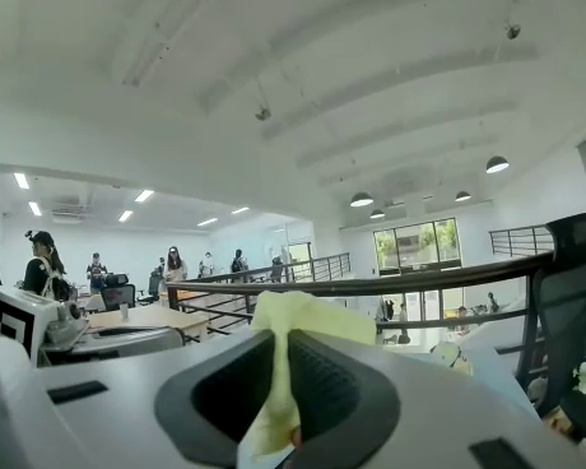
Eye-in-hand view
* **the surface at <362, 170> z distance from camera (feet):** 16.9
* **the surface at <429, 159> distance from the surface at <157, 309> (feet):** 22.0
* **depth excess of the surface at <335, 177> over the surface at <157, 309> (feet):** 12.6
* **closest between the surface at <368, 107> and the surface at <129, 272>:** surface at <368, 107>
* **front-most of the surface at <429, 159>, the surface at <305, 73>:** surface at <305, 73>
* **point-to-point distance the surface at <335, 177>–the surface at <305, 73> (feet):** 11.1
